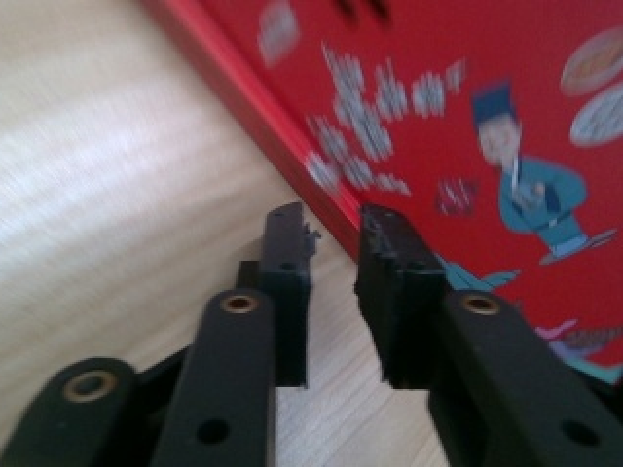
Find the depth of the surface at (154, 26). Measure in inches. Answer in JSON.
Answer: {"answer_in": 4.2}
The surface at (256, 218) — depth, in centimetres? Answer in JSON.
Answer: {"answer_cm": 11.3}
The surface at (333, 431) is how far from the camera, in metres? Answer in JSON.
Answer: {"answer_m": 0.113}
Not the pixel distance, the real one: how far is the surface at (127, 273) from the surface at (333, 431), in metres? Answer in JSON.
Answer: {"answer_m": 0.068}
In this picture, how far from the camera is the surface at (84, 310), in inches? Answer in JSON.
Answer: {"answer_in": 3.3}
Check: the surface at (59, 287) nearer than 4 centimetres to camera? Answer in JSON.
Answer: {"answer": false}
